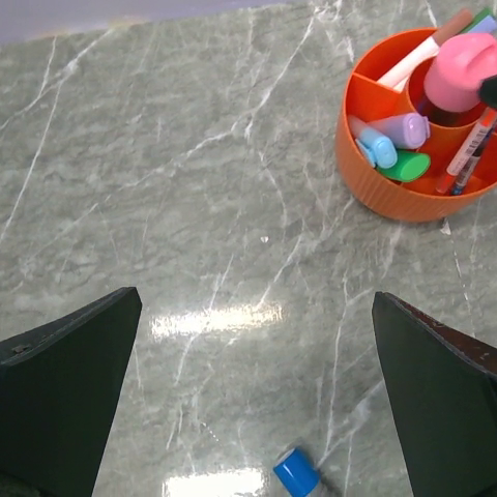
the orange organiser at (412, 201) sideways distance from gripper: 0.11 m to the right
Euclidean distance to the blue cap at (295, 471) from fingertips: 0.24 m
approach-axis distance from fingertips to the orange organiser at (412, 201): 0.15 m
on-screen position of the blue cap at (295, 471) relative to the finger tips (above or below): below
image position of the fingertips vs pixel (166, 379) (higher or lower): higher
